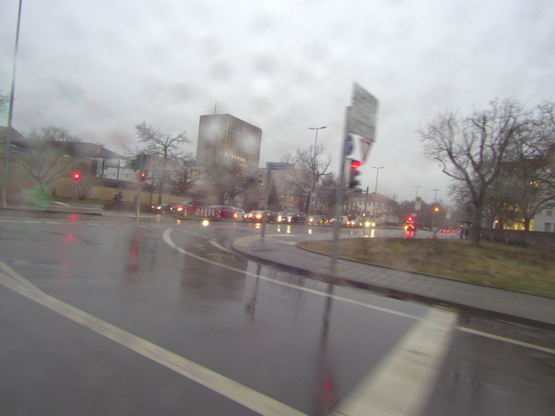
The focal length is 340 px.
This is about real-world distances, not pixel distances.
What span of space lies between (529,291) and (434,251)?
232 inches

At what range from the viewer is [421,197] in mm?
29259

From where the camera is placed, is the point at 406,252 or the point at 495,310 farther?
the point at 406,252

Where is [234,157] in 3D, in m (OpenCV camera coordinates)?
(-8.49, -9.58, 68.49)

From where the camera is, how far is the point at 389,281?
898cm

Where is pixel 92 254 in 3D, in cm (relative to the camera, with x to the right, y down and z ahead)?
(-464, 114, 868)

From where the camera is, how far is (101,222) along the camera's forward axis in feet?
53.5

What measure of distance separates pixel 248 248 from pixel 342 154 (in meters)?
5.37

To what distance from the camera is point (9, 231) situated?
30.6ft

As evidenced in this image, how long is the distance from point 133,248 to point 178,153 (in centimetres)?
4650

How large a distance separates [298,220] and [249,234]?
28.4 meters

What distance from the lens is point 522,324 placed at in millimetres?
6555

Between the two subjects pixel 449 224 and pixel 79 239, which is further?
pixel 449 224

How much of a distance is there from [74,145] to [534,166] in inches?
2139

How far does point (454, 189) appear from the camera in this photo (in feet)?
198

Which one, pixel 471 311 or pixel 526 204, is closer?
pixel 471 311

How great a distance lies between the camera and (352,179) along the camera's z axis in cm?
983

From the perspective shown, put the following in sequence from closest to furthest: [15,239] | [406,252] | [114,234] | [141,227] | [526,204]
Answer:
[15,239], [114,234], [406,252], [141,227], [526,204]

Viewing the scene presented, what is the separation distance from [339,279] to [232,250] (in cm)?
497

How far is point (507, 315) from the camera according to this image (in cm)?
683

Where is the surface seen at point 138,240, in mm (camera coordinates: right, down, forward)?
(-4922, 1114, 12211)

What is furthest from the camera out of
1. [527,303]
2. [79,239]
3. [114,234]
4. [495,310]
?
[114,234]

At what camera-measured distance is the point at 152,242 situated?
1191cm
